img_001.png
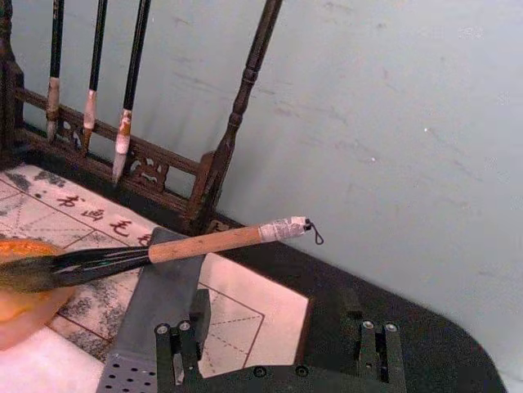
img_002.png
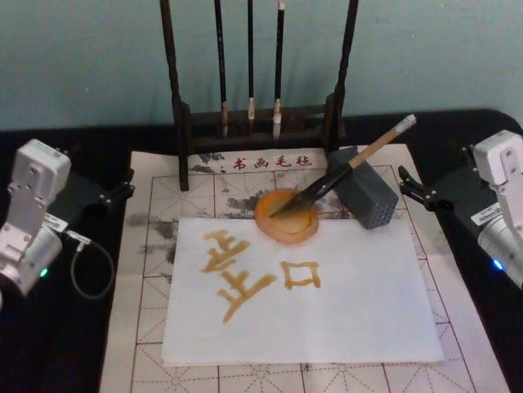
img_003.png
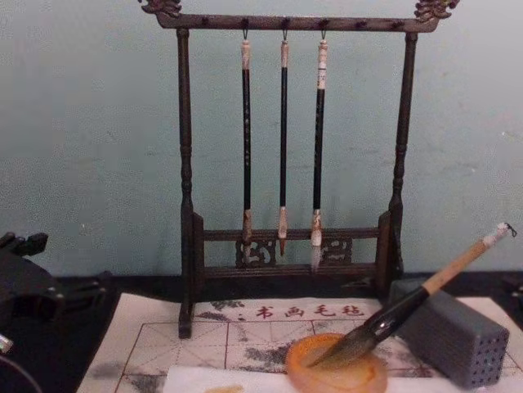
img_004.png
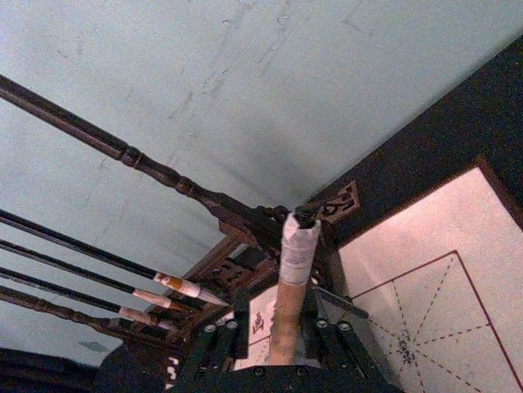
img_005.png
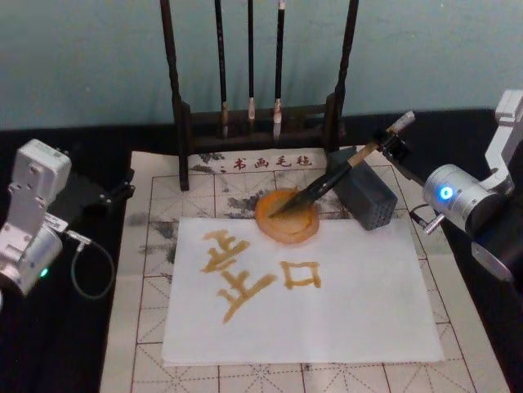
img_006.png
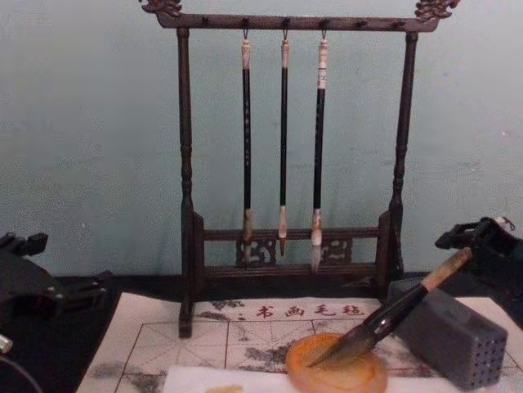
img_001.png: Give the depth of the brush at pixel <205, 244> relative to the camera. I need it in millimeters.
226 mm
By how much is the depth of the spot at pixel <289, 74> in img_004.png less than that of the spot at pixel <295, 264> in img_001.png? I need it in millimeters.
129 mm
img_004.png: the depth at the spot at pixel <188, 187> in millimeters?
229 mm
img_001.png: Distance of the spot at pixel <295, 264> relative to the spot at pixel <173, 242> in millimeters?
223 mm
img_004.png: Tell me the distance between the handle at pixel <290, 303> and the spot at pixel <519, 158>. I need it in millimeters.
189 mm
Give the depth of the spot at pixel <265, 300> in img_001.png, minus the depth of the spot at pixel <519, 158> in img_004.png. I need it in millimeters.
128 mm
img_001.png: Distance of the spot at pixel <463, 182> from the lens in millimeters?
365 mm
